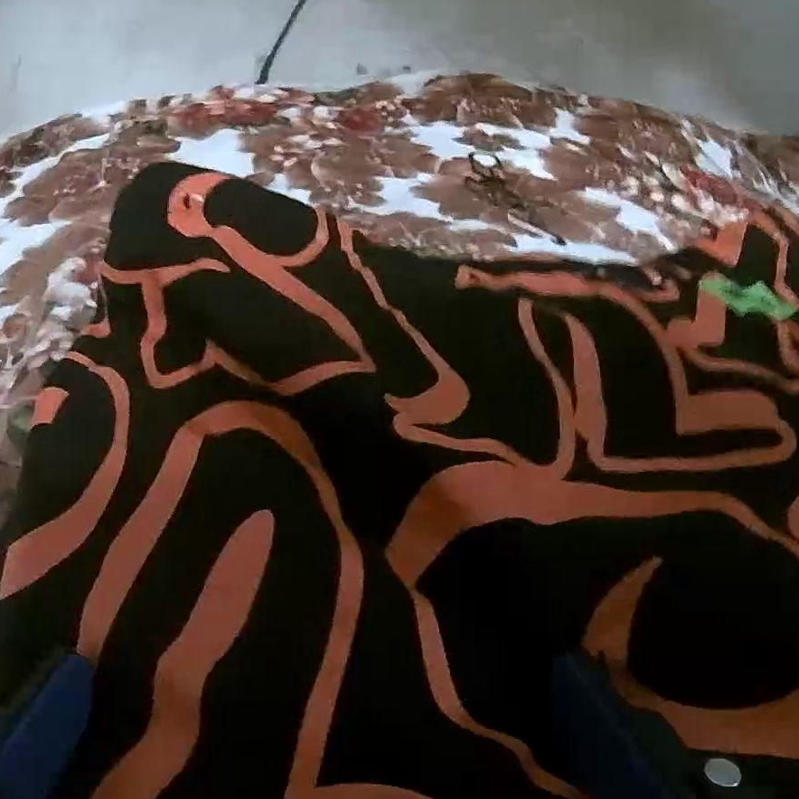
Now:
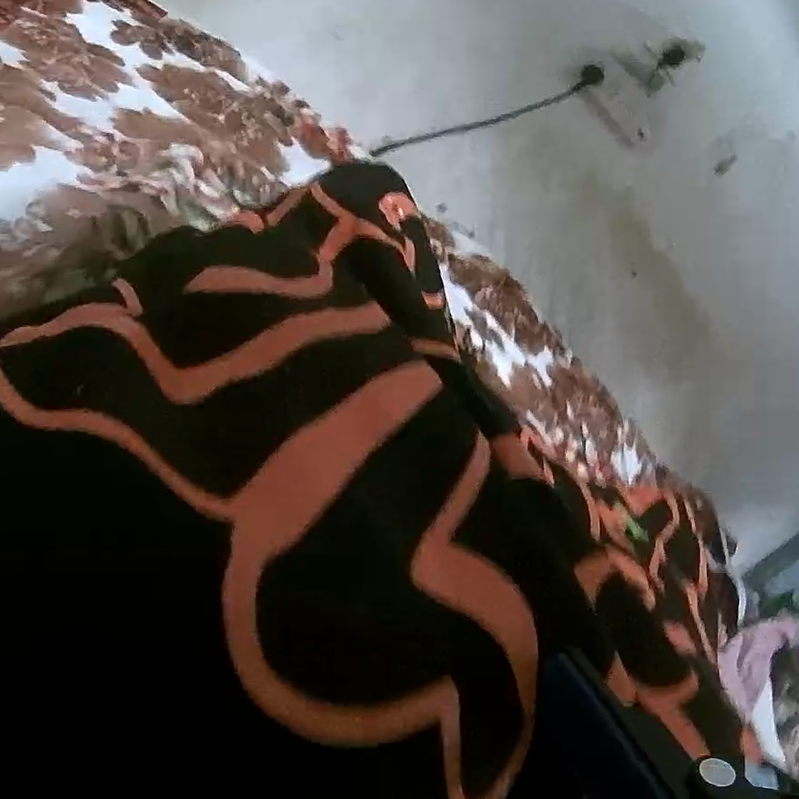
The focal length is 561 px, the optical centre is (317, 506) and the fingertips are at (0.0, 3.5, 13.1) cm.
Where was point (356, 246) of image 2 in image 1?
[171, 300]
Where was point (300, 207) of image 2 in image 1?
[110, 297]
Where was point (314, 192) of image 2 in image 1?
[104, 271]
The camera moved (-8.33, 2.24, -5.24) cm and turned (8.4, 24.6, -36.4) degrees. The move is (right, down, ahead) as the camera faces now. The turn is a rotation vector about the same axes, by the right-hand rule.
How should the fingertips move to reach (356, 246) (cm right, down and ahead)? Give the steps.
Match in image 1: (171, 300)
Lens distortion: large, but it has little effect on this depth
With the camera's turn undone = (171, 300) rotated by (-8.4, -24.6, 36.4) degrees = (58, 230)
Disparity in x = 58 - 356 = -298 px
Pixels from centre = 58 - 317 = -259 px
Depth = (focal length * move right - pixels from centre * move ahead) / disparity = (561 * (-8.33) - (-259) * (-5.24)) / (-298) = (-4673.13 - 1357.16) / (-298) = -6030.29 / (-298) = 20.2 cm
Right of the camera ≈ 1.5 cm
Down from the camera ≈ -10.2 cm
Offset = (right, down, depth) - fingertips = (1.5, -10.2, 20.2) - (0.0, 3.5, 13.1) = (1.5, -13.7, 7.1) cm
Between the fingers? no
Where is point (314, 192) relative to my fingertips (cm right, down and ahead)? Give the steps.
Match in image 1: (104, 271)
Lens distortion: large, but it has little effect on this depth
With the camera's turn undone = (104, 271) rotated by (-8.4, -24.6, 36.4) degrees = (13, 149)
Disparity in x = 13 - 314 = -301 px
Pixels from centre = 13 - 317 = -304 px
Depth = (focal length * move right - pixels from centre * move ahead) / disparity = (561 * (-8.33) - (-304) * (-5.24)) / (-301) = (-4673.13 - 1592.96) / (-301) = -6266.09 / (-301) = 20.8 cm
Right of the camera ≈ -0.1 cm
Down from the camera ≈ -13.1 cm
Offset = (right, down, depth) - fingertips = (-0.1, -13.1, 20.8) - (0.0, 3.5, 13.1) = (-0.1, -16.6, 7.7) cm
Between the fingers? no
